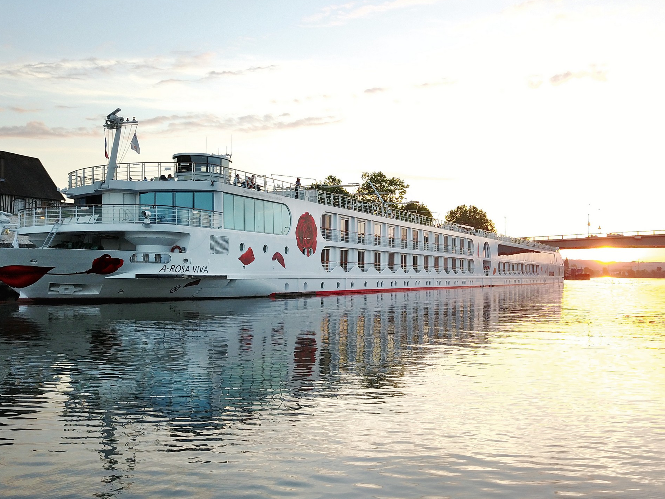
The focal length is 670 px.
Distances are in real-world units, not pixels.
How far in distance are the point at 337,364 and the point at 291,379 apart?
2601 millimetres

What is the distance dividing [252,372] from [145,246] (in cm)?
2509

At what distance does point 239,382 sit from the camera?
534 inches

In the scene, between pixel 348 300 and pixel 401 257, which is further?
pixel 401 257

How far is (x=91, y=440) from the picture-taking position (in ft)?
29.5

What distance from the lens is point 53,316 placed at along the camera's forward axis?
2884 centimetres

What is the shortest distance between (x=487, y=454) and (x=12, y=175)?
2879 inches

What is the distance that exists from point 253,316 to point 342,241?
94.7 ft

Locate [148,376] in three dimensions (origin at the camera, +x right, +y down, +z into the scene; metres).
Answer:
(-3.88, 2.68, 14.09)

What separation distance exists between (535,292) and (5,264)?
2383 inches

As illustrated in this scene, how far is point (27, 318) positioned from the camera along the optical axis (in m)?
27.7

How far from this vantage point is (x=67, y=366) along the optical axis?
15.3 meters

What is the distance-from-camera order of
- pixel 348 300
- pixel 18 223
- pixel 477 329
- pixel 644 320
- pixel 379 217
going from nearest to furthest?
pixel 477 329 < pixel 644 320 < pixel 18 223 < pixel 348 300 < pixel 379 217

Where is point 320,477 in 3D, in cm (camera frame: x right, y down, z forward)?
(-13, 256, 743)

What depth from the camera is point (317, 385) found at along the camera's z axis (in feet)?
43.9

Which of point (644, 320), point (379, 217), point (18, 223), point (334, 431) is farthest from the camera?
point (379, 217)

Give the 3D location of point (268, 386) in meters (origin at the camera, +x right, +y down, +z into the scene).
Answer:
(-1.26, 2.72, 13.16)

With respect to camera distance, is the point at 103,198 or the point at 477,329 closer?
the point at 477,329

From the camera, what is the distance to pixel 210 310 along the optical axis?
33685 millimetres

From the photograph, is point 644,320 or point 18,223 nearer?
point 644,320

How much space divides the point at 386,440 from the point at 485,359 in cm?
889

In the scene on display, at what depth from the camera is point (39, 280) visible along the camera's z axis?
35240 mm

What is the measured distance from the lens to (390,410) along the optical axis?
11.0 meters
